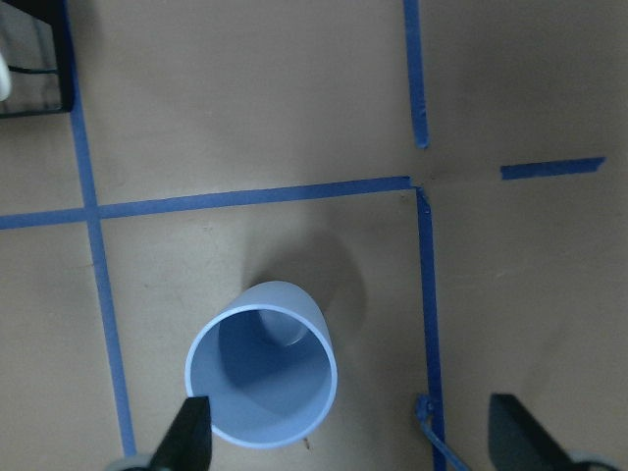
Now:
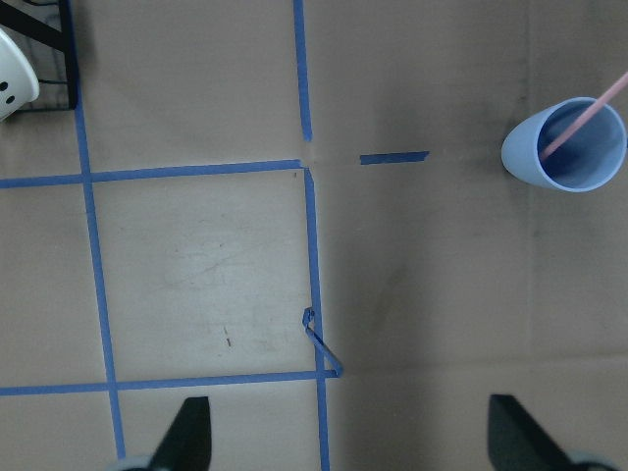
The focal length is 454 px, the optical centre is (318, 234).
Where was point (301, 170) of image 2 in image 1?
[412, 191]
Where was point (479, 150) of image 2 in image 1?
out of view
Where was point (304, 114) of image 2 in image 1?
[417, 106]
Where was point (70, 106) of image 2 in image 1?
[63, 107]
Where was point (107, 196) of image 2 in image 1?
[123, 239]
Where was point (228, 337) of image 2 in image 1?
[305, 437]
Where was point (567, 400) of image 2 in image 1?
out of view
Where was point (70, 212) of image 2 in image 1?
[69, 264]
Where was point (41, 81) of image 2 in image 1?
[18, 71]
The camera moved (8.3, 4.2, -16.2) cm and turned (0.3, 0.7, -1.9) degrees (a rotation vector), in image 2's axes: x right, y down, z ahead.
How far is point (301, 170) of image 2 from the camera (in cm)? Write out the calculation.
Match in image 1: (412, 191)
Lens distortion: small
With the camera's turn undone = (412, 191) rotated by (-0.3, -0.7, 1.9) degrees = (408, 197)
Parallax in x = 408 - 301 = 107 px
Pixels from centre = 408 - 318 = 90 px
Depth = (focal length * move right - pixels from centre * move ahead) / parallax = (454 * 8.3 - 90 * (-16.2)) / 107 = (3768.2 - (-1458)) / 107 = 5226.2 / 107 = 48.8 cm
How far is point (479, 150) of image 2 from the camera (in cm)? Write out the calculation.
Match in image 1: out of view, so can't triangulate
Estimated depth ~ 48.4 cm
